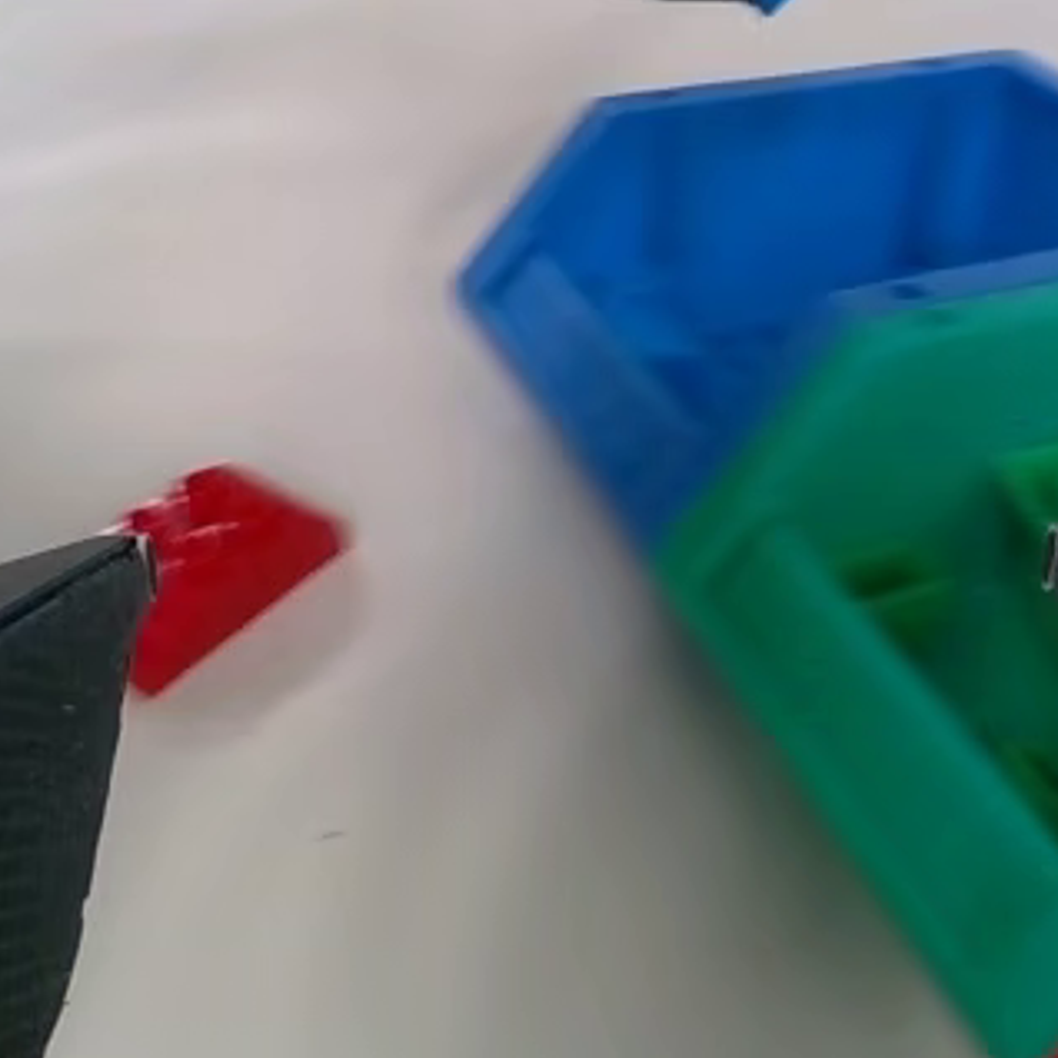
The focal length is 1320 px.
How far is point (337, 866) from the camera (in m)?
0.239
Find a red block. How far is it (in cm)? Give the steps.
Position in the image: (234, 537)
Opposite edges: (156, 502), (248, 620)
Apparent size = √((248 - 156)² + (620 - 502)²) = 150 px
Real size ≈ 3.3 cm
Depth = focal length · real size / apparent size = 1320 · 3.3 / 150 = 29.0 cm
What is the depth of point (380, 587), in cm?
29.8
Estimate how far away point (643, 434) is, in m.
0.280
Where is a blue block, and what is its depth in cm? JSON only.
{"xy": [706, 227], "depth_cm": 35.6}
